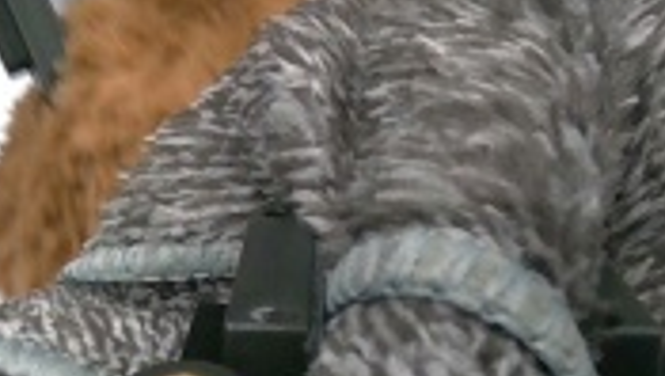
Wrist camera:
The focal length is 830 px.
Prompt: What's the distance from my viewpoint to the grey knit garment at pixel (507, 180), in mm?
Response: 82 millimetres

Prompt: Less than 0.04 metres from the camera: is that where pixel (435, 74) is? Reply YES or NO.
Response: NO

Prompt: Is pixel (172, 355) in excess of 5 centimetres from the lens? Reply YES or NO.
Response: YES

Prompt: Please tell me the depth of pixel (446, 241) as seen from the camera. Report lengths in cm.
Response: 7.6 centimetres

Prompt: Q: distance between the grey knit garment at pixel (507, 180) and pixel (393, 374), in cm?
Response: 2.5 centimetres

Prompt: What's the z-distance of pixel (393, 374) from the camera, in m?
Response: 0.067 metres

